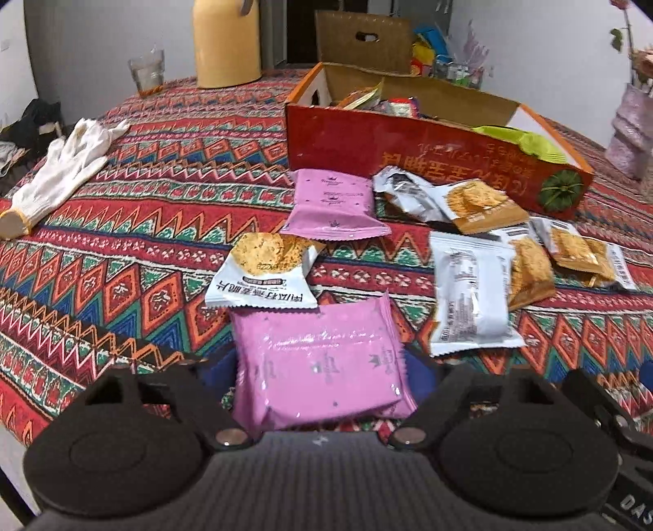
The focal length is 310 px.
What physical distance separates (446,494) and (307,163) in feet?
0.894

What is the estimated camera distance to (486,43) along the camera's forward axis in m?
1.378

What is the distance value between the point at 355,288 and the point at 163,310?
124 mm

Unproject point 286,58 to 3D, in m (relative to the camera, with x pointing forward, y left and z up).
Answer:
(3.855, 0.550, 3.321)

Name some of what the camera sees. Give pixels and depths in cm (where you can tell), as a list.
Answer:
- glass (147, 76)
- yellow jug (227, 41): 44.3 cm
- white glove (65, 163)
- red cardboard box (408, 139): 23.6 cm
- pink snack packet (323, 364): 13.5 cm
- white cracker packet (265, 272): 17.7 cm

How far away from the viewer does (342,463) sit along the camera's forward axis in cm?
5.2

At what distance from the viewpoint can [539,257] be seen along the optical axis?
7.10 inches

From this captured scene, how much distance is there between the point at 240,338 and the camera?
0.146 meters

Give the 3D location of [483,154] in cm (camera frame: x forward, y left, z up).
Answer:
(23.1, -14.5, 10.6)

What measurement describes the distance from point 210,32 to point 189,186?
42.1 centimetres

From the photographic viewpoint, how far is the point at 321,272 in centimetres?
20.1

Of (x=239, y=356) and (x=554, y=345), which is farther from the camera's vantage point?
(x=554, y=345)

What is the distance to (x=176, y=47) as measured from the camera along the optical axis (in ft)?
6.563

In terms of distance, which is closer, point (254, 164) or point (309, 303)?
point (309, 303)

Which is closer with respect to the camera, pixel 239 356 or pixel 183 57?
pixel 239 356

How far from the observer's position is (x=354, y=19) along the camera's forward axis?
0.872 meters

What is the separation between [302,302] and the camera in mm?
160

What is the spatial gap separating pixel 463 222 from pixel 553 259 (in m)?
0.120
